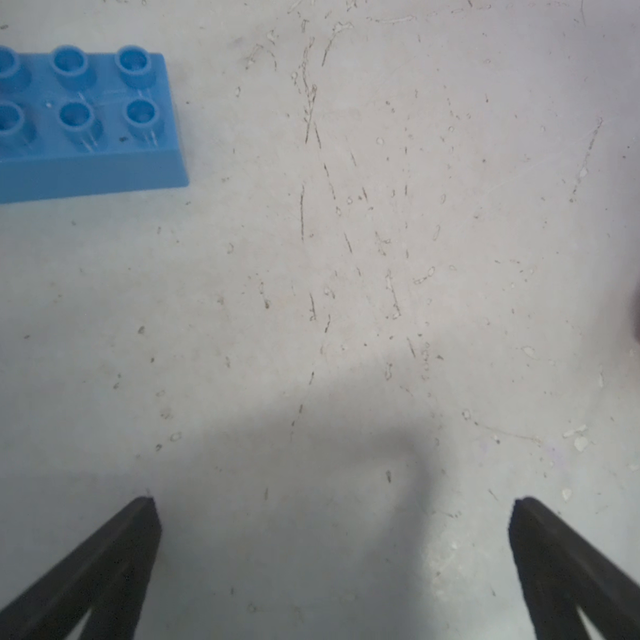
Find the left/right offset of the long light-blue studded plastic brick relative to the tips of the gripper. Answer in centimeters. 7.2 centimetres to the left
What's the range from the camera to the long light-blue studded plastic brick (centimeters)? 9.7 centimetres
